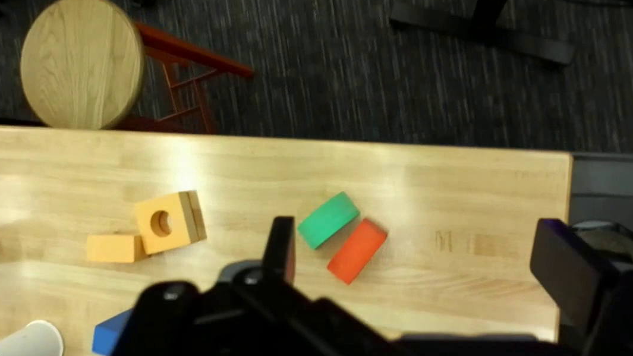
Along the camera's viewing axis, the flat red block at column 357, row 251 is 0.53 m out.
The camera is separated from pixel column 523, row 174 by 0.52 m.
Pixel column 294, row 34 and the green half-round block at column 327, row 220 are 1.20 m apart.
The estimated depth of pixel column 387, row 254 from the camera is 0.56 m.
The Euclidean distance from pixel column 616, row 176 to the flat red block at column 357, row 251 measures 1.22 m.
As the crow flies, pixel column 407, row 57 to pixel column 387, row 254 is 1.09 m.
